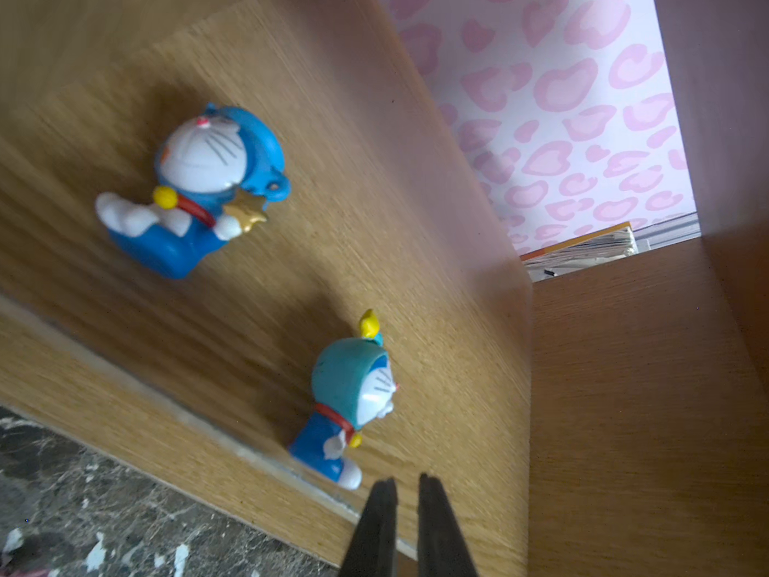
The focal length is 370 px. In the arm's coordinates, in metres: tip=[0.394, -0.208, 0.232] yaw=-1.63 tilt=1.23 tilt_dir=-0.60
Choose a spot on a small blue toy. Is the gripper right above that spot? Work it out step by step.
Small blue toy: at (354, 399)
Going straight down, the gripper lands at: (88, 495)
Offset right in the image: about -0.002 m
Offset up in the image: about 0.025 m
Image right, in the arm's axes = (cos(yaw), sin(yaw)) = (cos(-1.63), sin(-1.63)) = (-0.059, -0.998)
Image up, in the arm's axes = (-sin(yaw), cos(yaw)) = (0.998, -0.059)
Move = offset right * image right + offset up * image up = -0.002 * (-0.059, -0.998) + 0.025 * (0.998, -0.059) = (0.025, 0.001) m
Target = tip + move = (0.394, -0.208) + (0.025, 0.001) = (0.419, -0.207) m
Distance to move = sqrt(0.025^2 + 0.001^2) = 0.025 m
Lined up (within 0.02 m)? 0.025 >= 0.02, so no
